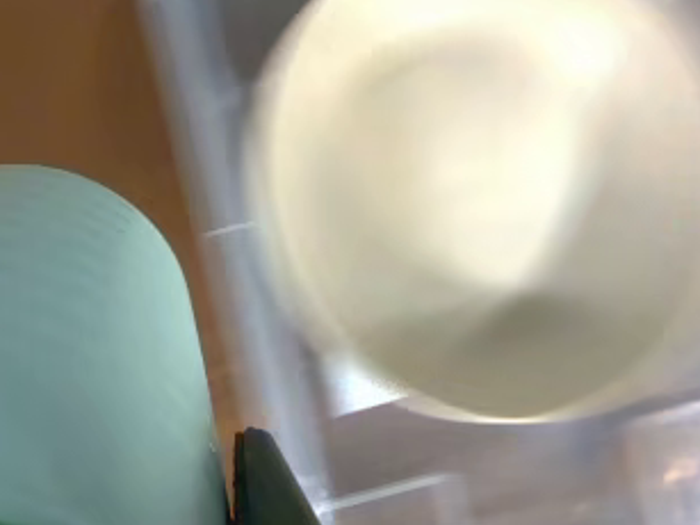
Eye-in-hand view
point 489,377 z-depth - 33 centimetres
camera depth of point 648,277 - 33 centimetres
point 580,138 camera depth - 36 centimetres
